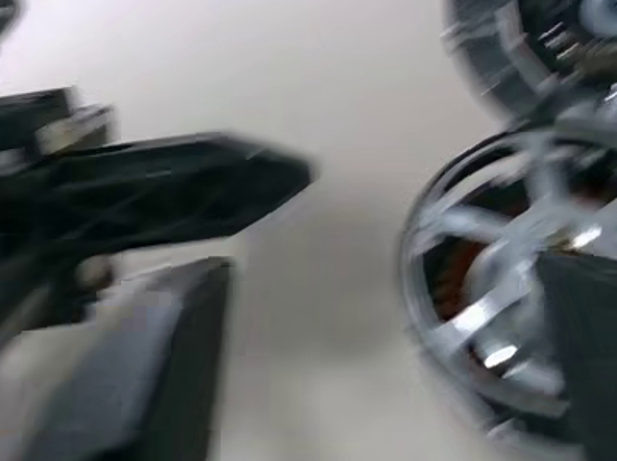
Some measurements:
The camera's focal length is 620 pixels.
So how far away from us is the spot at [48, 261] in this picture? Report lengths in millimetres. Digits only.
171
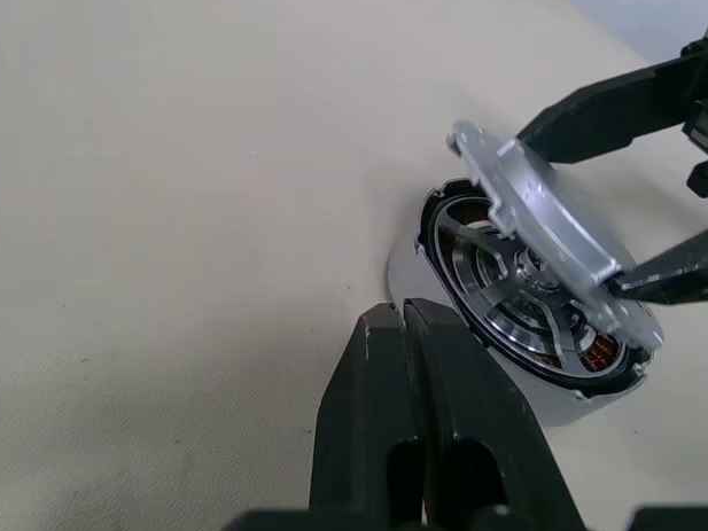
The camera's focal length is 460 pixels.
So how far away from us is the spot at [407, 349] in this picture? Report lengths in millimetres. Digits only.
76
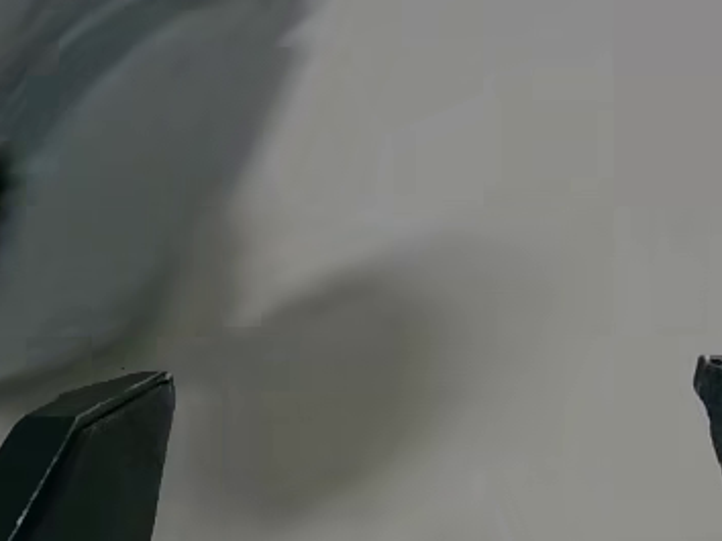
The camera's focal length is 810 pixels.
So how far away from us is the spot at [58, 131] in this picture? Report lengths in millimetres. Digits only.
125
